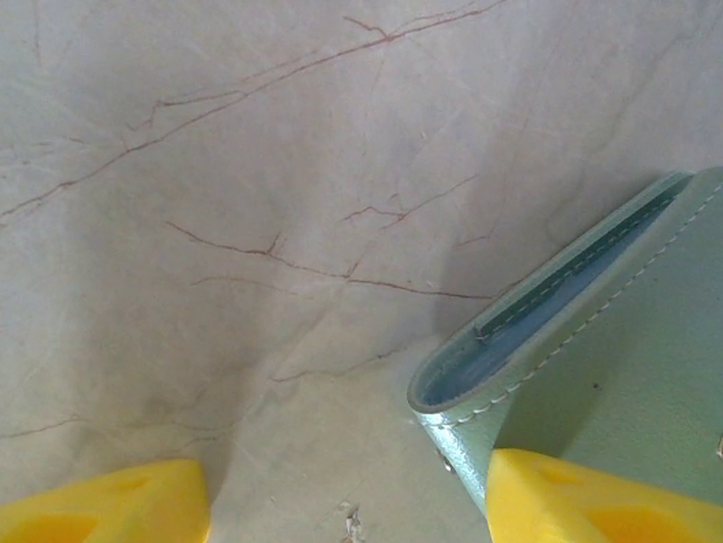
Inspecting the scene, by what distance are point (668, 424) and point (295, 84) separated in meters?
0.092

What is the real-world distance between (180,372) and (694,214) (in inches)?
3.68

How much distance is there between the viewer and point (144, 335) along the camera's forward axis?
0.082m

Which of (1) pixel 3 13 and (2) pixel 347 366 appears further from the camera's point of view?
(2) pixel 347 366

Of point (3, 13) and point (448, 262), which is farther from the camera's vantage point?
point (448, 262)

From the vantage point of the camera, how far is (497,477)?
0.286 feet

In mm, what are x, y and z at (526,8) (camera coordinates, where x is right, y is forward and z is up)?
(29, 96, 47)

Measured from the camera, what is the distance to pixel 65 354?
0.255ft

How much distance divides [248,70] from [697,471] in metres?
0.114

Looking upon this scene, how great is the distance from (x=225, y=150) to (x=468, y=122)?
1.71 inches

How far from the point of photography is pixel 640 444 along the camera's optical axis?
10.1 centimetres

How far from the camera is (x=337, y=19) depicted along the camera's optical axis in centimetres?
8.4

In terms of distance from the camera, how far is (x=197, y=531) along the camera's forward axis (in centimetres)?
9.0

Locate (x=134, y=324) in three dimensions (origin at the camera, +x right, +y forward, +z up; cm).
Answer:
(-3.5, 8.1, -0.8)

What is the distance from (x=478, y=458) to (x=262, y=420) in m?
0.037

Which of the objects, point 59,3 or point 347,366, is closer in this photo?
point 59,3

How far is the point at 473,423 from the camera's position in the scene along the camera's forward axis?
0.088 m

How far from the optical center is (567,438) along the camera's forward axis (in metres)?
0.093

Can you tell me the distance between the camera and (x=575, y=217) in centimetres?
11.1

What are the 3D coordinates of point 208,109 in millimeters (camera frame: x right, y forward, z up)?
(-23, 79, 24)

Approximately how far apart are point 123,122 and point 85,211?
1.4 cm
